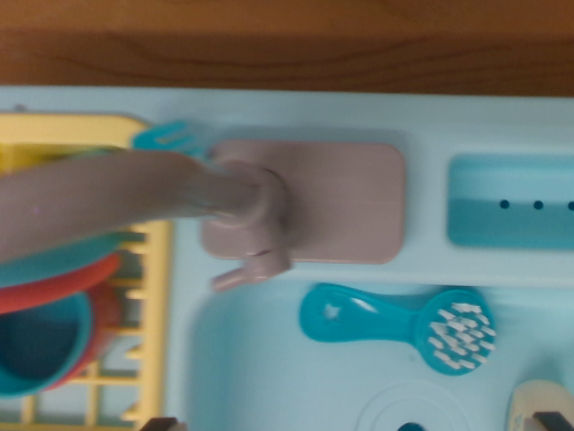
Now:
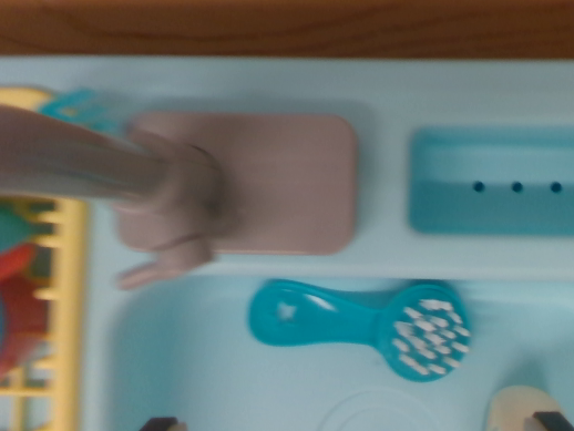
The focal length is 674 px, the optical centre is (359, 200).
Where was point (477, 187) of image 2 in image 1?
[503, 205]
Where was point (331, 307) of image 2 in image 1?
[372, 308]
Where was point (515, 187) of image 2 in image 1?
[537, 205]
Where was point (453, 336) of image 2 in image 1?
[481, 335]
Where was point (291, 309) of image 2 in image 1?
[336, 310]
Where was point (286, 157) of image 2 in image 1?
[346, 180]
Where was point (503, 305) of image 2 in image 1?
[524, 308]
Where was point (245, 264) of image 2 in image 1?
[307, 270]
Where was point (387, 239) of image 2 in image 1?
[429, 251]
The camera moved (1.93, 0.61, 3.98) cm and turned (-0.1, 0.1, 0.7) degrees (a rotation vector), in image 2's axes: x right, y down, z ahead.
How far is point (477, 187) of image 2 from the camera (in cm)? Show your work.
Same point in image 1: (503, 205)
Lens distortion: small
Without the rotation = (503, 205) rotated by (0.1, -0.1, -0.7) degrees = (502, 202)
Parallax in x = 502 − 477 = 25 px
Pixels from centre = 502 − 359 = 143 px
Depth = (focal length × move right − pixels from centre × move ahead) ÷ parallax = (674 × 1.93 − 143 × 3.98) ÷ 25 = (1300.82 − 569.14) ÷ 25 = 731.68 ÷ 25 = 29.3 cm
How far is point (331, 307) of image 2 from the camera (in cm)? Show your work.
Same point in image 1: (372, 308)
Lens distortion: small
Without the rotation = (372, 308) rotated by (0.1, -0.1, -0.7) degrees = (372, 307)
Parallax in x = 372 − 331 = 41 px
Pixels from centre = 372 − 359 = 13 px
Depth = (focal length × move right − pixels from centre × move ahead) ÷ parallax = (674 × 1.93 − 13 × 3.98) ÷ 41 = (1300.82 − 51.74) ÷ 41 = 1249.08 ÷ 41 = 30.5 cm
